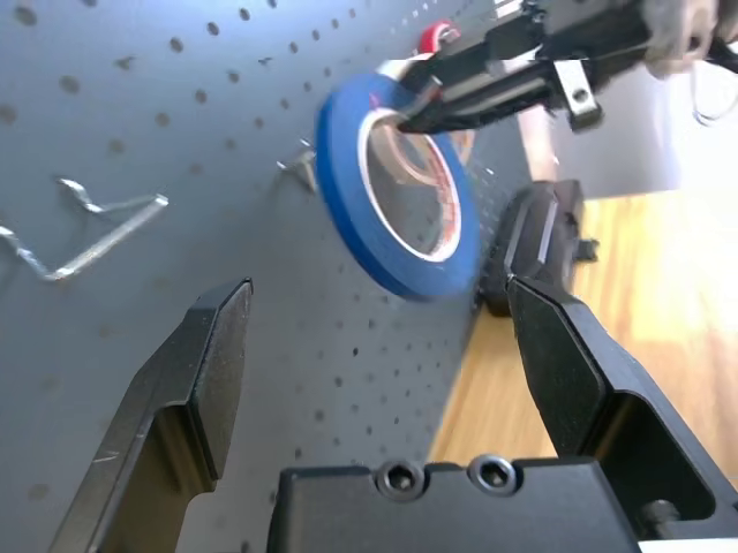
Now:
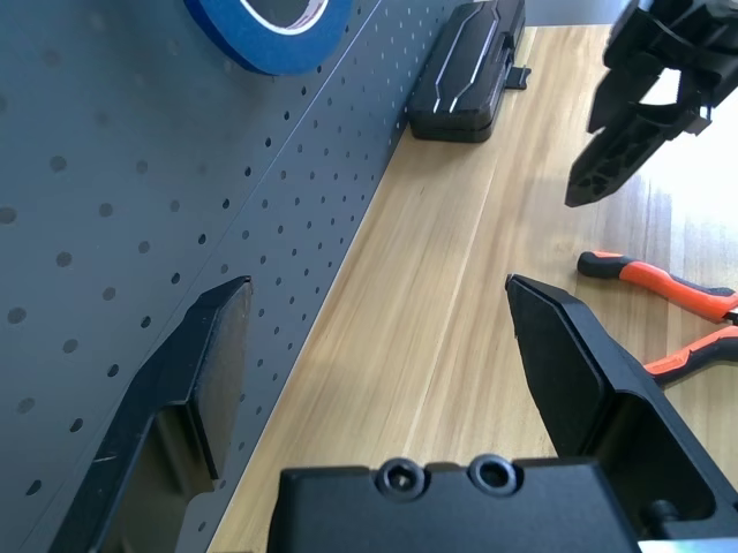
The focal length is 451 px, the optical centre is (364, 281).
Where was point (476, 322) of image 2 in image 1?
hidden
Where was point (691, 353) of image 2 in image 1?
out of view
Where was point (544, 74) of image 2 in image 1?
[614, 244]
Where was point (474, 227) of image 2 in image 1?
hidden
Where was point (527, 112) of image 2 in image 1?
[603, 285]
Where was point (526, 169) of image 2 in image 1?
hidden
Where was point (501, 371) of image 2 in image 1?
out of view
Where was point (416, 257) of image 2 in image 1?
[508, 443]
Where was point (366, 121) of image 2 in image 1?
[444, 309]
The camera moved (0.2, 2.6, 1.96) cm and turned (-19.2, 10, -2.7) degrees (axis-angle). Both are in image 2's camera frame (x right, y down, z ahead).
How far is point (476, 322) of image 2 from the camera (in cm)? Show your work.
Match in image 1: hidden, so can't triangulate
Estimated depth ≈ 32.9 cm
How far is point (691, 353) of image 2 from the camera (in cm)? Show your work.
Match in image 1: out of view, so can't triangulate
Estimated depth ≈ 27.4 cm
